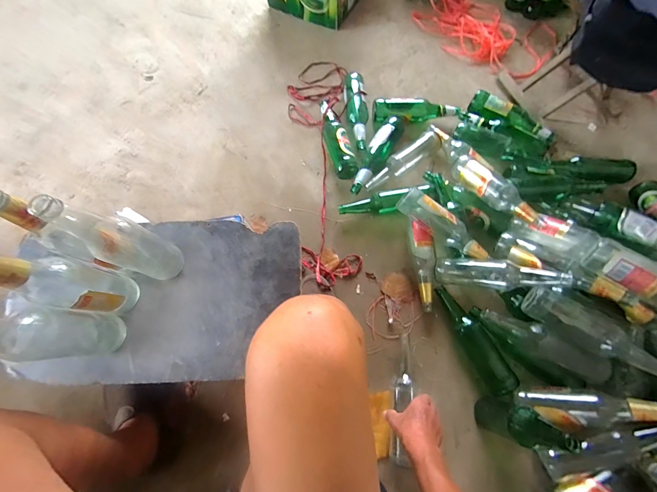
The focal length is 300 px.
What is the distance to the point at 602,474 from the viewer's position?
0.594 meters

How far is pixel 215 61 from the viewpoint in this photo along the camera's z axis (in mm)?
1090

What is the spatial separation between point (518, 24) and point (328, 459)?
1.520 metres

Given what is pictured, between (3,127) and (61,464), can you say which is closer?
(61,464)

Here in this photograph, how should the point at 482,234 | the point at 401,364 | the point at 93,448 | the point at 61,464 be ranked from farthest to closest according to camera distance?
the point at 482,234, the point at 401,364, the point at 93,448, the point at 61,464

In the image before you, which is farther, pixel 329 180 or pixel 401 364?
pixel 329 180

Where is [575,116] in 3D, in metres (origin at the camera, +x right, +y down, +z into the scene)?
(0.814, -0.426, 0.989)

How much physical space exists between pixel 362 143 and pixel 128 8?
114.7cm

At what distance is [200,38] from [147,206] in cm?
70.7

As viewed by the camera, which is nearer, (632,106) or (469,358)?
(469,358)

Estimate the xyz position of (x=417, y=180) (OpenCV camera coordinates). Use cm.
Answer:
(26.4, -19.6, 89.3)

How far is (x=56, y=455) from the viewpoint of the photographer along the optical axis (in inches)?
16.06

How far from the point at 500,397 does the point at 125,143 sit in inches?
49.72

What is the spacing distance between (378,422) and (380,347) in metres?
0.163

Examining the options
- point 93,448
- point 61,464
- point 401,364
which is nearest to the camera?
point 61,464

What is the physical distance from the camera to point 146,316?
1.794 feet

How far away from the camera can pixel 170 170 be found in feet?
3.020

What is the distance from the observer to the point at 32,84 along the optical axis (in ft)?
3.533

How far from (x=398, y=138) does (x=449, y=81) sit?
1.125ft

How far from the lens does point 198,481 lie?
70.3cm

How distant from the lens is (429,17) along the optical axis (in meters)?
1.120

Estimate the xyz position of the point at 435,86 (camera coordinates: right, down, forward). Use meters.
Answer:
(0.368, -0.550, 1.030)

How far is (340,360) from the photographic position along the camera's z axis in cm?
23.9
